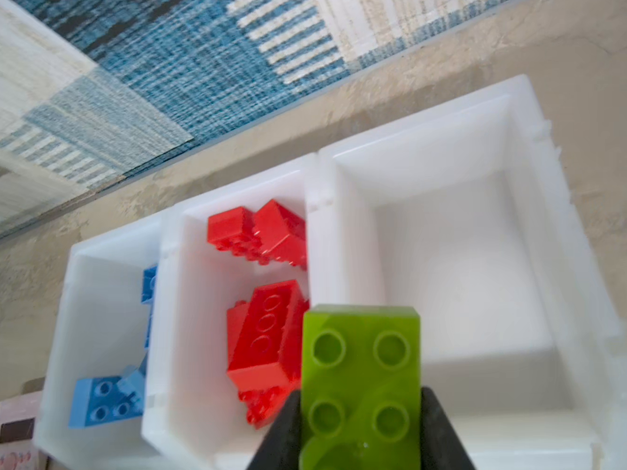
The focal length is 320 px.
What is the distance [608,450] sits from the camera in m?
0.12

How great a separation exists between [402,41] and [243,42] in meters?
0.15

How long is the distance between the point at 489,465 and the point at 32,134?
0.53 metres

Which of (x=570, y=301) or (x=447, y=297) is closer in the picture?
(x=570, y=301)

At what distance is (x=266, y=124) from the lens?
34.7 cm

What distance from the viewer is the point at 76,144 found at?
42.9 cm

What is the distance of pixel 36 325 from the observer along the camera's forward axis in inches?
17.96

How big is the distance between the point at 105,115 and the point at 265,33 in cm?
20.9

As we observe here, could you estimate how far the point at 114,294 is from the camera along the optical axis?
31.6 cm

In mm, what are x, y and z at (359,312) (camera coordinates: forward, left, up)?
(82, -12, -19)

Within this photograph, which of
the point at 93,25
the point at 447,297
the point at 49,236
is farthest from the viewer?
the point at 49,236

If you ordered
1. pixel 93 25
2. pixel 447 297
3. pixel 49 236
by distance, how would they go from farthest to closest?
pixel 49 236 > pixel 93 25 > pixel 447 297

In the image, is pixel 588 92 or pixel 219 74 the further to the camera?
pixel 219 74

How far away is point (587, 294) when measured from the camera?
0.11m

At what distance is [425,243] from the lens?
8.74 inches

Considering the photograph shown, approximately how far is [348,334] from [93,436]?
291mm

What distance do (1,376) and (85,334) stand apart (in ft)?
0.92

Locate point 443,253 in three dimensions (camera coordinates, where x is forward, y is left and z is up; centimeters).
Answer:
(21.4, -9.3, -1.2)

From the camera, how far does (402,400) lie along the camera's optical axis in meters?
0.08

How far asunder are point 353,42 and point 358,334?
1.002ft

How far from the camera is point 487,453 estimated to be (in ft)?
0.47

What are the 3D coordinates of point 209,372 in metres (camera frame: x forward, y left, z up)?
(0.230, 0.069, -0.088)

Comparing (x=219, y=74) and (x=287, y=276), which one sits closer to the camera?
(x=287, y=276)
